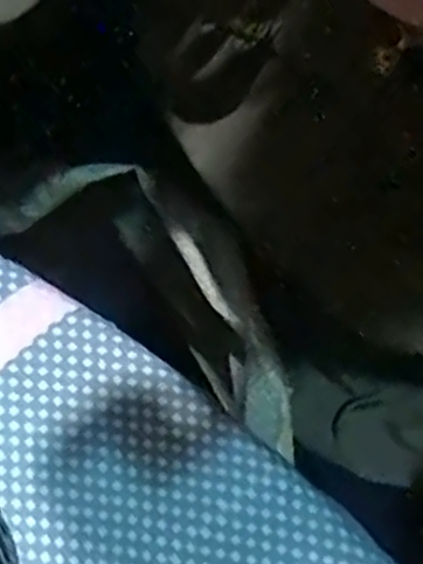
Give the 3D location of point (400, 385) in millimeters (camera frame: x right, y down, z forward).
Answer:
(113, 63, 484)

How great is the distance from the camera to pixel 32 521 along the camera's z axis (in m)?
0.265

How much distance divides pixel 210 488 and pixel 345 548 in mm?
49

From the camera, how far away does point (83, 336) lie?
0.280 m

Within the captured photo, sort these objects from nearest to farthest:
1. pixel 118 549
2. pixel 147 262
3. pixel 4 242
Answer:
pixel 118 549 < pixel 4 242 < pixel 147 262

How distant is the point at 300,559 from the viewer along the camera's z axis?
26.7 centimetres

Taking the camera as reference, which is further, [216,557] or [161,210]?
[161,210]

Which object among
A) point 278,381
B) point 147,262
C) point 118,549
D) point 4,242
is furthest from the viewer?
point 147,262

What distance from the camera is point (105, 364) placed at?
0.912ft

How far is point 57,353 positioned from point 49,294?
0.073ft

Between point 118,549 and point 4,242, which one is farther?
point 4,242

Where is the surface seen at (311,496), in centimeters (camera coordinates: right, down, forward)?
(3.4, 7.4, 27.3)

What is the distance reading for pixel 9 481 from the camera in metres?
0.267

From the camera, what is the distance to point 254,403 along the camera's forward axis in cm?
46.8

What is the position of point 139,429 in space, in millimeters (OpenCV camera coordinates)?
(-25, 52, 273)

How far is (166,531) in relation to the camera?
0.875 feet

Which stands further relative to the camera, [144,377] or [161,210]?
[161,210]

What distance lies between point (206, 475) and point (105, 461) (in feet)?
0.115

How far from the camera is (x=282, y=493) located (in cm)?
27.1

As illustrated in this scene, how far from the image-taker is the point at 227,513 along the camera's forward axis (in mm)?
269

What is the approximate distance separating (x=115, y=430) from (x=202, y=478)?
34 millimetres

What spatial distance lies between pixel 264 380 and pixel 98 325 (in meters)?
0.201

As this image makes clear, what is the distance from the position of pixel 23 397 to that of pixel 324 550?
0.115 metres
